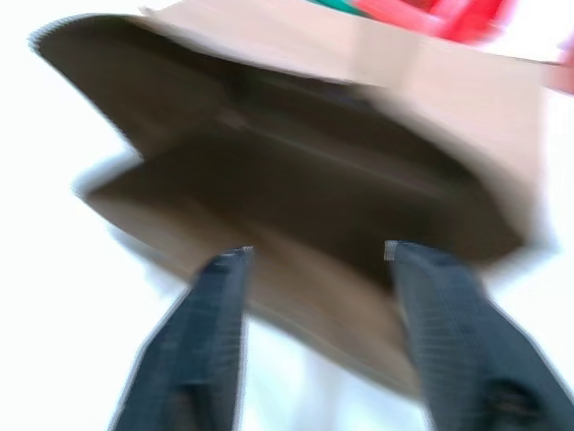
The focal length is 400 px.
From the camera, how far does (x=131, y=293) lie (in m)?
0.19

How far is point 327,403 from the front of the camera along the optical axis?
0.526 feet

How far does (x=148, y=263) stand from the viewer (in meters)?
0.19

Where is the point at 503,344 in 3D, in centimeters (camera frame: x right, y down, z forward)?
(3.3, 2.0, 6.2)

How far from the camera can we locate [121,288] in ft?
0.64

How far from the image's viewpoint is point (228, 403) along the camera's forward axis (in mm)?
68

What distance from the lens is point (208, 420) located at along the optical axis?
6.3 centimetres

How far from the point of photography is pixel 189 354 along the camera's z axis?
6.2 cm

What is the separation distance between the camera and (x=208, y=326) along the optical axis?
66 mm

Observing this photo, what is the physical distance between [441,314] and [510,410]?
0.02m

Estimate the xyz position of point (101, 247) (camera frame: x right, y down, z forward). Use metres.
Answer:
(-0.096, 0.017, 0.207)

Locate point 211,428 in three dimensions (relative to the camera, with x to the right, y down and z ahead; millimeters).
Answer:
(-12, 34, 64)

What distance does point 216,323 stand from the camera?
0.07m
